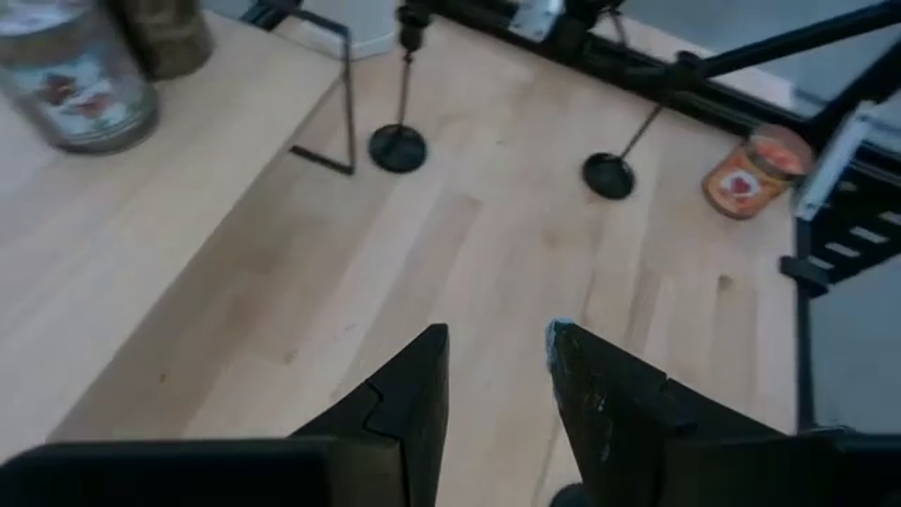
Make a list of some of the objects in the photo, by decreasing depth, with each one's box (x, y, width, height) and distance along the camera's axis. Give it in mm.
black metal frame: [435, 0, 466, 430]; 644 mm
black round base stand: [583, 154, 52, 46]; 557 mm
black metal bookend: [369, 3, 62, 170]; 524 mm
black round base stand: [369, 124, 59, 49]; 523 mm
orange jar: [702, 125, 112, 95]; 506 mm
brown jar: [106, 0, 108, 80]; 319 mm
brown jar: [0, 0, 158, 154]; 245 mm

